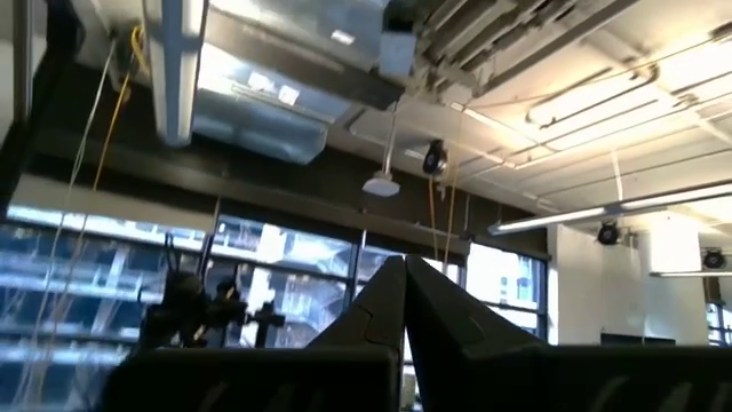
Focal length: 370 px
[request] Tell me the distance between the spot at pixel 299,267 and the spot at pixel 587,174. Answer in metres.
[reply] 3.27
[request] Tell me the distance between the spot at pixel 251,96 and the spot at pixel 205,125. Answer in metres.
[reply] 0.77
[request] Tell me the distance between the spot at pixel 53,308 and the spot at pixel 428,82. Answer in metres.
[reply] 3.67
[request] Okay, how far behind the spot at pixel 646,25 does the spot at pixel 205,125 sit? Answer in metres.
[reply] 1.32
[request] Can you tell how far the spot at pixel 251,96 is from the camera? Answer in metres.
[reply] 2.93
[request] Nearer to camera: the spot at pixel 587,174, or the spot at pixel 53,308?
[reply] spot at pixel 53,308
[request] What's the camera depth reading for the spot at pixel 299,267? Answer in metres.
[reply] 4.23
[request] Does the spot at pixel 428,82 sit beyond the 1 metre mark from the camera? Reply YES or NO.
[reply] YES
